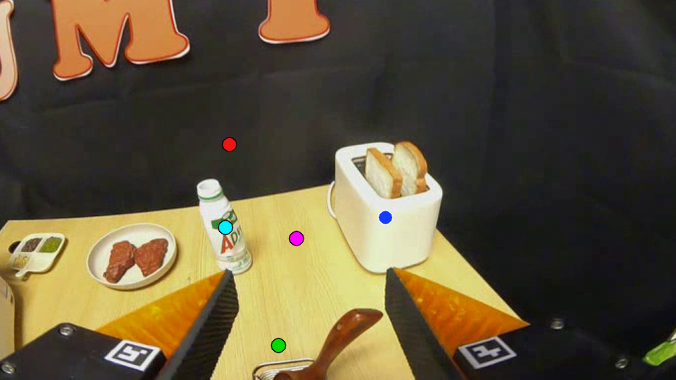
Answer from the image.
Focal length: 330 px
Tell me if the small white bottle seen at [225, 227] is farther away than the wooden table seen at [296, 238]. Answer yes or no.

no

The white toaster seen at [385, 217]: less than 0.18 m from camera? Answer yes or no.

no

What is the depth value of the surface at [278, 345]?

0.40 m

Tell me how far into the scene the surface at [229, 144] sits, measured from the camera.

0.74 m

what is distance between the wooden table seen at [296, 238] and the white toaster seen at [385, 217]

0.23 m

